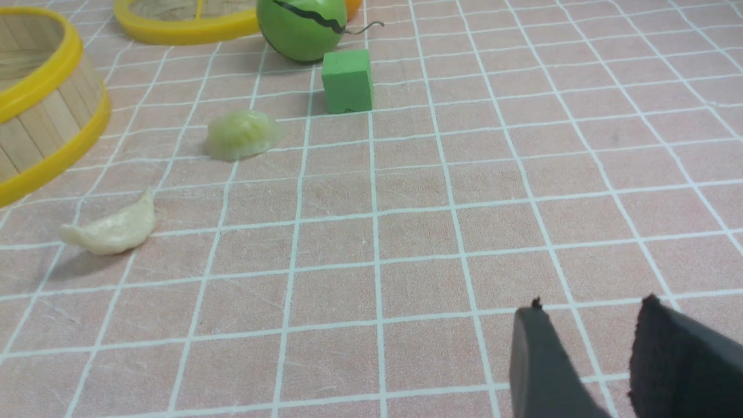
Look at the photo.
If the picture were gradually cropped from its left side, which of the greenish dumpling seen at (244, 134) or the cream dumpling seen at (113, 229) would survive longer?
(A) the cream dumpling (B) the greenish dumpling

B

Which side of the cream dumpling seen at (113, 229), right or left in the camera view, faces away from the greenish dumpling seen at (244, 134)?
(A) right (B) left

B

